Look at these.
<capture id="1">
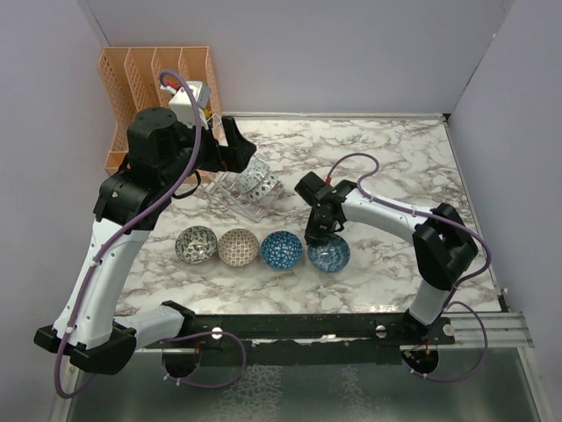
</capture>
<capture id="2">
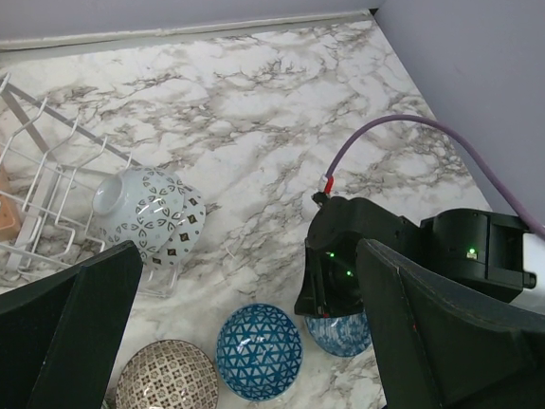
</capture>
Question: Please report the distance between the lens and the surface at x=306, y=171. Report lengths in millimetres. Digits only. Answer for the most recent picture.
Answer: 669

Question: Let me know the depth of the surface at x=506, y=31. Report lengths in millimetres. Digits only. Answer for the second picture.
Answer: 710

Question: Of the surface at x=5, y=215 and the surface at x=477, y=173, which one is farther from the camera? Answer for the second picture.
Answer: surface at x=477, y=173

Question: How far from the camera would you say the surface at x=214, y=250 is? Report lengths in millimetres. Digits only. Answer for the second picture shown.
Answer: 560

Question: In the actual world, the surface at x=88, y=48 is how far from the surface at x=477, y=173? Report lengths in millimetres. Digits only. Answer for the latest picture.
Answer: 813

